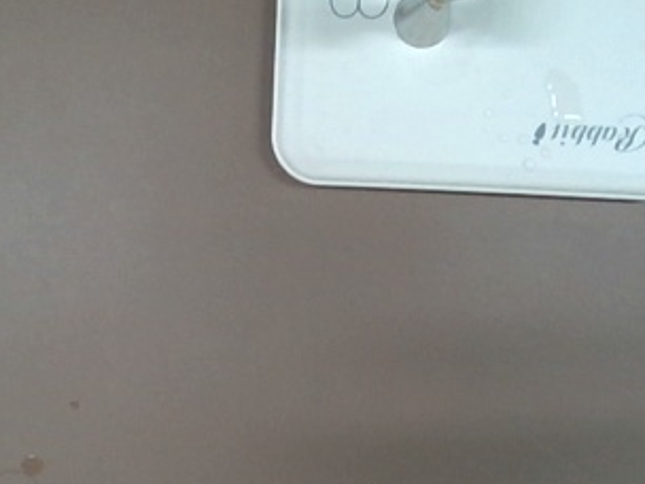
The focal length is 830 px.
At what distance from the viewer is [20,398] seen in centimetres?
56.9

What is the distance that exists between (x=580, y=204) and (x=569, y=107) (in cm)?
7.1

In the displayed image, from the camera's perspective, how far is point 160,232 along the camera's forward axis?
0.585 m

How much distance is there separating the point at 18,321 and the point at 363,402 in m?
0.257

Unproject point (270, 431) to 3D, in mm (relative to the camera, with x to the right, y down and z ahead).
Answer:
(-38, 138, 589)

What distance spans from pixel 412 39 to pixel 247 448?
0.317m

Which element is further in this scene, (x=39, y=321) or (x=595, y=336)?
(x=595, y=336)

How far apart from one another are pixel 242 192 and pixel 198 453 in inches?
7.54

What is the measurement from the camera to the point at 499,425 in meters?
0.609

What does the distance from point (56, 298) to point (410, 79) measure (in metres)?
0.299

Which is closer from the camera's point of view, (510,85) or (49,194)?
(49,194)

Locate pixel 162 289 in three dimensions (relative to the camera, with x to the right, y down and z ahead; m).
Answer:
(-0.116, 0.034, 0.584)

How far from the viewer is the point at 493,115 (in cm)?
61.4

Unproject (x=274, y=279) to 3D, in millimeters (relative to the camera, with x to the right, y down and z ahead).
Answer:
(-35, 27, 594)

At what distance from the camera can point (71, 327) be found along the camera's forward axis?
575 millimetres

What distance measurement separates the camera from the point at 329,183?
598mm

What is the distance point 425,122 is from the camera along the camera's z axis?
23.93 inches

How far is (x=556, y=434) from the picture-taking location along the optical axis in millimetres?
614

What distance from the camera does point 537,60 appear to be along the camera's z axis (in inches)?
24.38

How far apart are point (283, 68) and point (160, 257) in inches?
6.33

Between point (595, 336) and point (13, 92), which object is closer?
point (13, 92)
